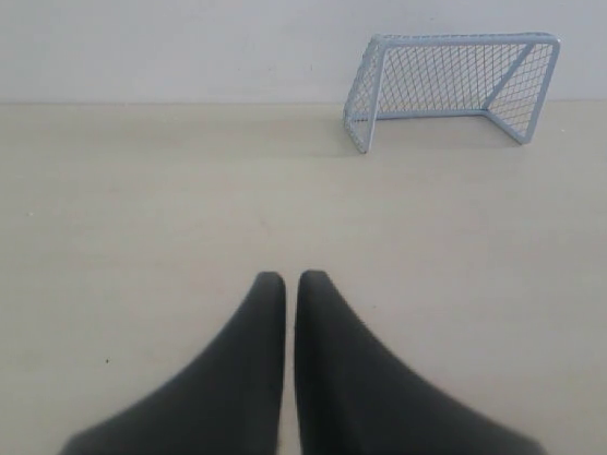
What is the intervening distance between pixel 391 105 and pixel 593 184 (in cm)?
24.5

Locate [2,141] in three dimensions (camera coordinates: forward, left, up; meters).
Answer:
(0.581, 0.328, 0.094)

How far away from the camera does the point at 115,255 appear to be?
0.435 meters

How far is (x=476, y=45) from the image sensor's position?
1.947ft

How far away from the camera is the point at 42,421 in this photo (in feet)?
1.035

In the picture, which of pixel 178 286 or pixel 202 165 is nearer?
pixel 178 286

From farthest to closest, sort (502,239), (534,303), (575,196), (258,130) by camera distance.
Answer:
1. (258,130)
2. (575,196)
3. (502,239)
4. (534,303)

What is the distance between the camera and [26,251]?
0.435 meters

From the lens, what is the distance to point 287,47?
660mm

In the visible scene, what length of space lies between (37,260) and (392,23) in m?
0.487

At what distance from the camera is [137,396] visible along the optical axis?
32.9 centimetres

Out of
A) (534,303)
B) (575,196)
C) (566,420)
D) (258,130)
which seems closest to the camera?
(566,420)

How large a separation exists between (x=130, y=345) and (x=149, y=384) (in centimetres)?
3.7

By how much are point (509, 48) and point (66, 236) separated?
1.730ft

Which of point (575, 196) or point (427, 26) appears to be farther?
point (427, 26)

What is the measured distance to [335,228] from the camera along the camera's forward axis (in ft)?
1.557

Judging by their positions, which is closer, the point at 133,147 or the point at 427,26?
the point at 133,147

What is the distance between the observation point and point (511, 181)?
55.7cm

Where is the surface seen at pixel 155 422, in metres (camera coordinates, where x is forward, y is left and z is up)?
(0.063, 0.017, -0.022)

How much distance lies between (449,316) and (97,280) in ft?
0.860

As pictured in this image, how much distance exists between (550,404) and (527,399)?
1.3 cm

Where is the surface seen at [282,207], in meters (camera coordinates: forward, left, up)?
(0.496, 0.020, 0.018)

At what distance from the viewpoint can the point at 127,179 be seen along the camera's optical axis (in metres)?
0.528
